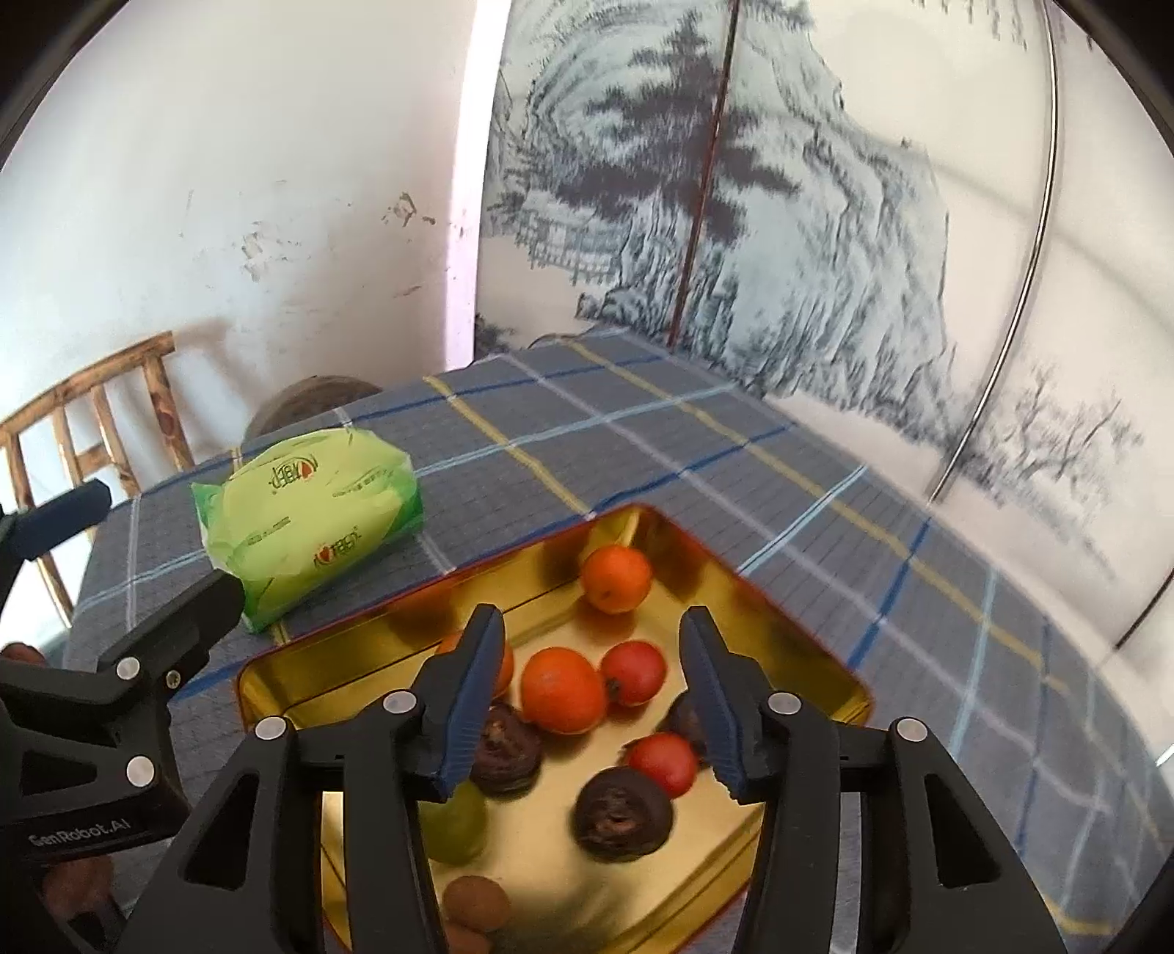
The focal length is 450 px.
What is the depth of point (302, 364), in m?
0.783
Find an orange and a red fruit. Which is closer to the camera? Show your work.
Orange: at (617, 574), depth ≈ 23.5 cm
Red fruit: at (633, 671), depth ≈ 19.8 cm
Compare the depths: 19.8 < 23.5
Answer: red fruit
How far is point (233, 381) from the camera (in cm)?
67.3
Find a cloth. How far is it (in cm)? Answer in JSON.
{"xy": [519, 445], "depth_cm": 38.0}
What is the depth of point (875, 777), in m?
0.058
